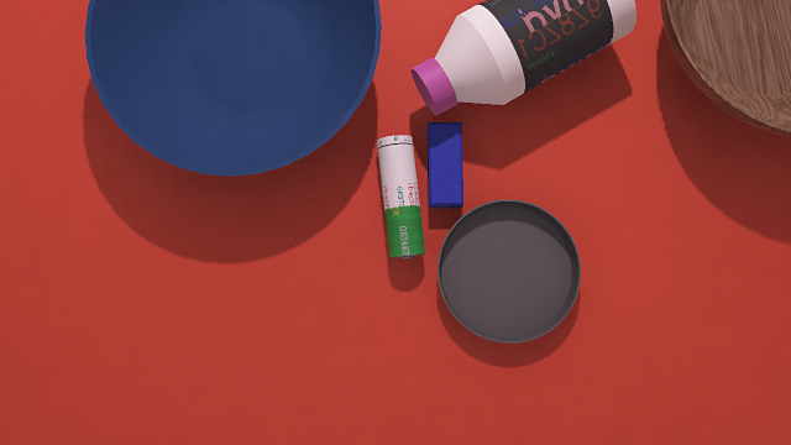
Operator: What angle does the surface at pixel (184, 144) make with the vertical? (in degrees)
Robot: 36 degrees
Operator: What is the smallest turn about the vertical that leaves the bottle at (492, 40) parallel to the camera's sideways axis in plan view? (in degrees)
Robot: 30 degrees
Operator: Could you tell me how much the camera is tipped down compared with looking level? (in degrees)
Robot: 84 degrees
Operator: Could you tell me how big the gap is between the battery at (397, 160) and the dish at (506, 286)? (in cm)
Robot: 0.8 cm
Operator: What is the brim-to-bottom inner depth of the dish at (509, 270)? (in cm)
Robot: 1.1 cm
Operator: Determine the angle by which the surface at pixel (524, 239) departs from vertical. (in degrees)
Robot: 90 degrees
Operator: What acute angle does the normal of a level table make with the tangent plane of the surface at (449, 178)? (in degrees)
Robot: 90 degrees
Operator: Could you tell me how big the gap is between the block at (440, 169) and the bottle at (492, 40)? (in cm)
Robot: 0.6 cm
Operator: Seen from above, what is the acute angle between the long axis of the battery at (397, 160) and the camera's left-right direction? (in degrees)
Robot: 84 degrees
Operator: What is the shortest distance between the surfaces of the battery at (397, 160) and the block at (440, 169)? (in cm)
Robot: 0.5 cm
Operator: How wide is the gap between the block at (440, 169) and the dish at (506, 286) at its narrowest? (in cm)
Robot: 0.4 cm
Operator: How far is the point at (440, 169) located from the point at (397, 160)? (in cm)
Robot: 2.6 cm
